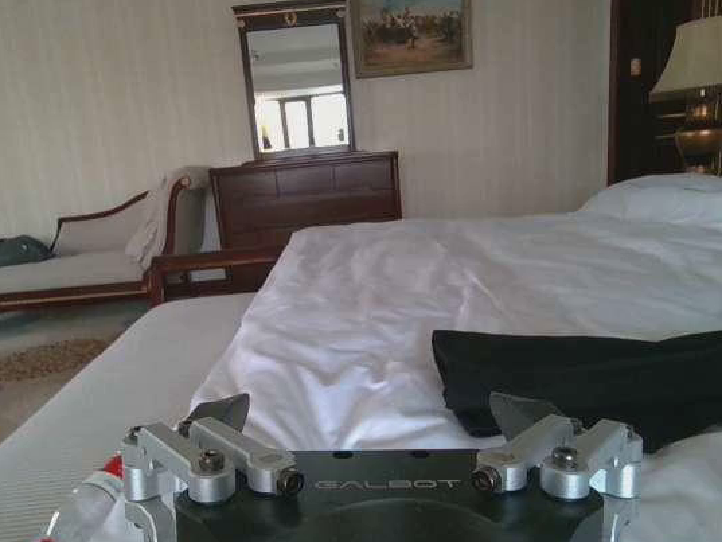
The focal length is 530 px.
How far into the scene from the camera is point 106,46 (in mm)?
3497

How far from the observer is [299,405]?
0.530 metres

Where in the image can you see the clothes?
(609, 369)

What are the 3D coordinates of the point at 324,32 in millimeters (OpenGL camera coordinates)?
(-242, 1576, -3538)

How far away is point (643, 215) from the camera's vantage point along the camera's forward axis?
1.575 meters

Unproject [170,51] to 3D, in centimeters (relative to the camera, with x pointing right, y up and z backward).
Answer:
(-127.9, 146.8, -353.3)

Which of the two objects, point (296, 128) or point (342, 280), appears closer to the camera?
point (342, 280)

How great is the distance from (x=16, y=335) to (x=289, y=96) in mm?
2291

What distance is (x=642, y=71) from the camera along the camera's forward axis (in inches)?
141.87

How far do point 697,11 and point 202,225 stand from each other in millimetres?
3049

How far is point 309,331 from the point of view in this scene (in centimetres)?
75.4

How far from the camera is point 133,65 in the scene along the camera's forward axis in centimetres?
353.3

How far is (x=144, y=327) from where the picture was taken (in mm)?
1459

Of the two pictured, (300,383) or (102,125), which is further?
(102,125)

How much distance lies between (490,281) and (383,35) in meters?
3.103

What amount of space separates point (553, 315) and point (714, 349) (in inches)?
9.97

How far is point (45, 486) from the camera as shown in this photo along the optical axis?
72.7cm

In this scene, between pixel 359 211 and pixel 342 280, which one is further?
pixel 359 211
